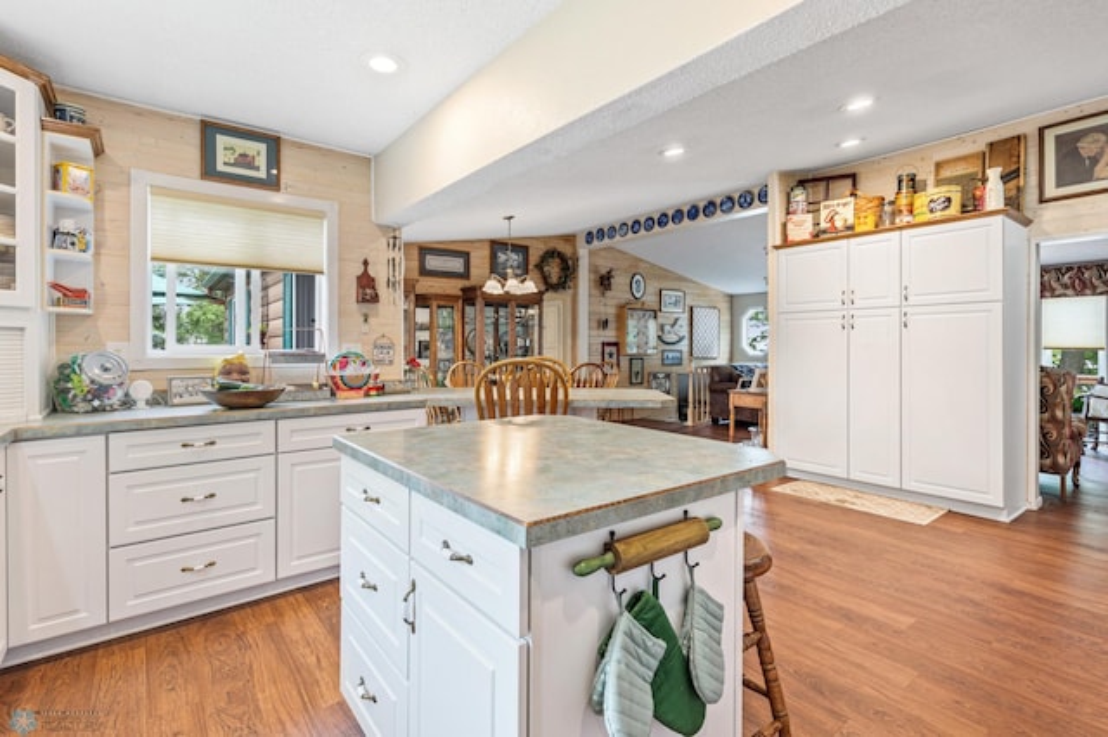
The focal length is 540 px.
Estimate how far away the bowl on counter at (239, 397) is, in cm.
245.1
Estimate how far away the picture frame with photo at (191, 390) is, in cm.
266.8
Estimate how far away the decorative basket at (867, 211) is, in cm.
414.1
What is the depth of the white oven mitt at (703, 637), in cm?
106.1
